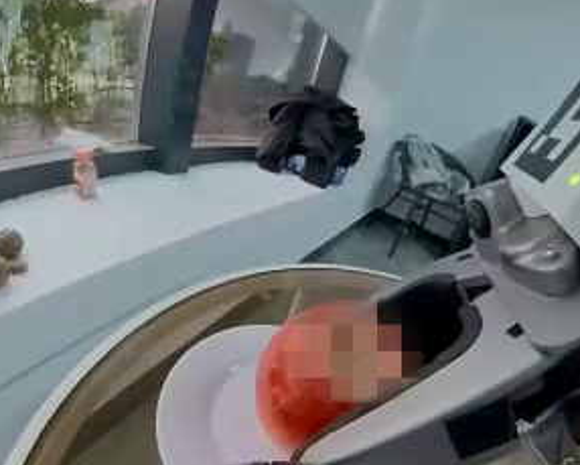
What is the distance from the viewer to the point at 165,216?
0.56m

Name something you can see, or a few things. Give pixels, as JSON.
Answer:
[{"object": "apple", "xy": [299, 388]}]

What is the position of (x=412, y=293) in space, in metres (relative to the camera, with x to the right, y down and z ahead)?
(0.075, 0.034, 0.177)

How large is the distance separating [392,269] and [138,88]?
5.063 feet

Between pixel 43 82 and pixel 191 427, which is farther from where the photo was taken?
pixel 43 82

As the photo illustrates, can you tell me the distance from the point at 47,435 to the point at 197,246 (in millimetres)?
453

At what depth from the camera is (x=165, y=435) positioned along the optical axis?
12.7cm

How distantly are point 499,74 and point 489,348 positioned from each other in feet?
9.27

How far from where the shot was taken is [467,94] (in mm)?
2226

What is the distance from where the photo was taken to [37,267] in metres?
0.33

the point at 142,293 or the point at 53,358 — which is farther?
the point at 142,293

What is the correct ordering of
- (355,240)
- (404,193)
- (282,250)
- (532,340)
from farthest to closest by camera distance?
(404,193), (355,240), (282,250), (532,340)

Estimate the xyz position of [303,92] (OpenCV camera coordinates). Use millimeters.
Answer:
(58, -597, 1315)

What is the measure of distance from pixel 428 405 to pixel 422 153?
230.5 cm

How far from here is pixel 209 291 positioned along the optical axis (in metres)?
0.28

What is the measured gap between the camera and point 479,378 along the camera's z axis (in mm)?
86

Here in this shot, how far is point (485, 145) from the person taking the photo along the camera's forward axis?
2264 mm

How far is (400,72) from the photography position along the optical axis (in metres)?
1.45
